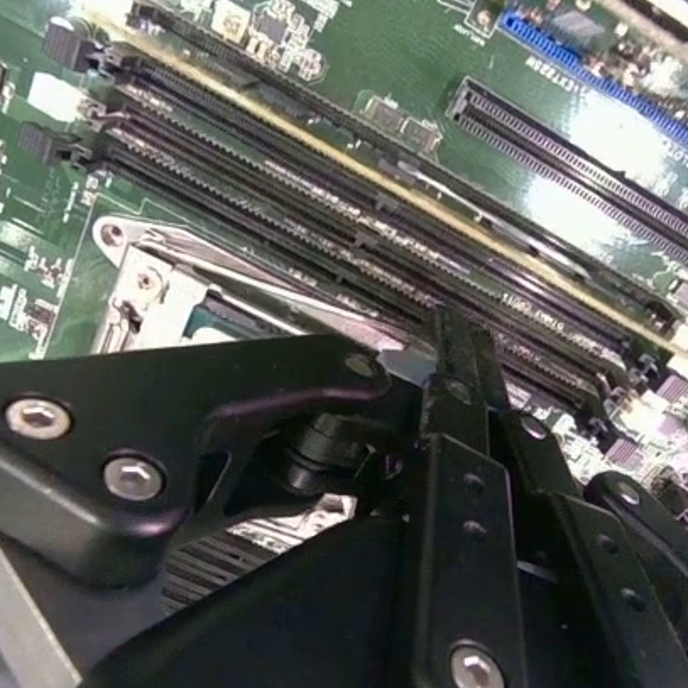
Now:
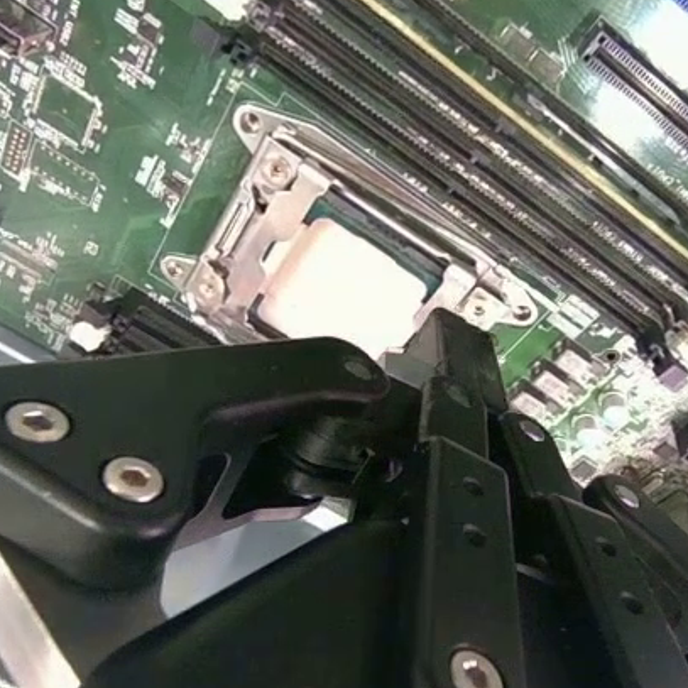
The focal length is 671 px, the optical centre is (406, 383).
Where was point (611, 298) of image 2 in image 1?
[538, 374]
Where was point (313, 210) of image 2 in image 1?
[193, 321]
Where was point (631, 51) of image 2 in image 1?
[502, 104]
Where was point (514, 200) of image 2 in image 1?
[412, 281]
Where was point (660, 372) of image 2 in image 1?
[606, 449]
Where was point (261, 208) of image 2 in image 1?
[135, 326]
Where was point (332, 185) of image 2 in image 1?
[210, 290]
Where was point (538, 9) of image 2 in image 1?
[400, 78]
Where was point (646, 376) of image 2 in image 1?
[595, 457]
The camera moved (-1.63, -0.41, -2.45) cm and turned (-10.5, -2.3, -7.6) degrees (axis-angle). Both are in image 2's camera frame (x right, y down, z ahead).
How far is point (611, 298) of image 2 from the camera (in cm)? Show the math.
Match in image 1: (538, 374)
Lens distortion: small
Corrected for the turn = (538, 374) rotated by (10.5, 2.3, 7.6) degrees = (577, 269)
Parallax in x = 577 - 611 = -34 px
Pixels from centre = 577 - 406 = 171 px
Depth = (focal length * move right - pixels from centre * move ahead) / parallax = (671 * (-1.63) - 171 * (-2.45)) / (-34) = (-1093.73 - (-418.95)) / (-34) = -674.78 / (-34) = 19.8 cm
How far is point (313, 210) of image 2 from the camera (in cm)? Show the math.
Match in image 1: (193, 321)
Lens distortion: small
Corrected for the turn = (193, 321) rotated by (10.5, 2.3, 7.6) degrees = (233, 168)
Parallax in x = 233 - 313 = -80 px
Pixels from centre = 233 - 406 = -173 px
Depth = (focal length * move right - pixels from centre * move ahead) / parallax = (671 * (-1.63) - (-173) * (-2.45)) / (-80) = (-1093.73 - 423.85) / (-80) = -1517.58 / (-80) = 19.0 cm
